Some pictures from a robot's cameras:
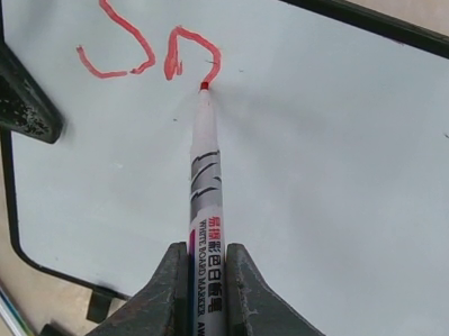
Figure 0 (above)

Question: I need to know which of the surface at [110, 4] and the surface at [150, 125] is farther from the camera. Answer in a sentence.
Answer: I'd go with the surface at [150, 125].

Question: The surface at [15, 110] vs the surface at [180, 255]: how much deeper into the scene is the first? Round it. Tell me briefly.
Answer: 8 cm.

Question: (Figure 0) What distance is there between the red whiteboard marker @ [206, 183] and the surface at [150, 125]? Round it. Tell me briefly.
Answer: Estimated: 7 cm.

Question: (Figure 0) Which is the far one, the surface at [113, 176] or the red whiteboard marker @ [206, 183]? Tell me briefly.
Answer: The surface at [113, 176], by depth.

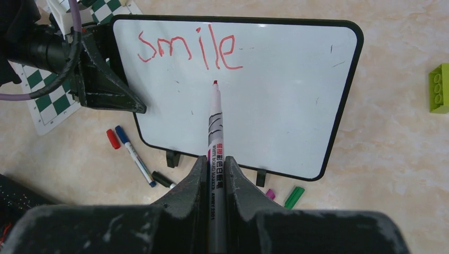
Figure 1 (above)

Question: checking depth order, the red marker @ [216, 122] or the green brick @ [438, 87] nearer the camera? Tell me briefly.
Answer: the red marker

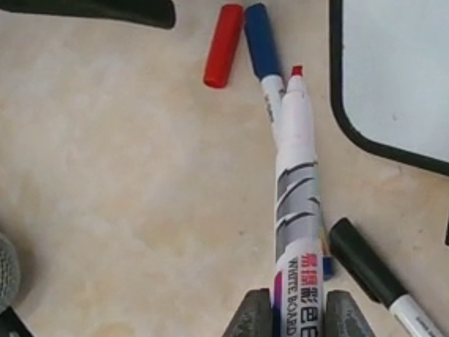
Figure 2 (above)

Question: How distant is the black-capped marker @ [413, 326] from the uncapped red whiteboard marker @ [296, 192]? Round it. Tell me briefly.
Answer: 13 cm

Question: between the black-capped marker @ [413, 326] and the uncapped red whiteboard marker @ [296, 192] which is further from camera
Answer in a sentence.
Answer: The black-capped marker, it's more distant.

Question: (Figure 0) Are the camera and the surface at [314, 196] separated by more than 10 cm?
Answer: yes

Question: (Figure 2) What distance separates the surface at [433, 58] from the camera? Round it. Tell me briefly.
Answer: 23 cm, roughly.

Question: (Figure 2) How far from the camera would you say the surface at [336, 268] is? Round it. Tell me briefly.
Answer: 28 cm from the camera.

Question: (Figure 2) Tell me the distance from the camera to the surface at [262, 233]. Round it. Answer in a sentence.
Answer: That's 30 cm.

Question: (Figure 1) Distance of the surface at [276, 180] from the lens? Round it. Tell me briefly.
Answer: Depth: 36 cm.

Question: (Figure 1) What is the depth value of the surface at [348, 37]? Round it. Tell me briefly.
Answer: 22 cm or so.

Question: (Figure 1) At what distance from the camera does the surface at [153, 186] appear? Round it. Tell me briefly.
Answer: Roughly 40 cm from the viewpoint.

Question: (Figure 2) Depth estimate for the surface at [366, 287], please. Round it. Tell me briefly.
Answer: About 27 cm.

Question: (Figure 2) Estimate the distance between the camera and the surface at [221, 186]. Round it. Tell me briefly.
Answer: Estimated at 32 cm.

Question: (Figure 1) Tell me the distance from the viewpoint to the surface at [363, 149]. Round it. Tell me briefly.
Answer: Roughly 34 cm from the viewpoint.

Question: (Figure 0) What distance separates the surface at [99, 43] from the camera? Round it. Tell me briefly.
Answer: Maybe 19 cm.

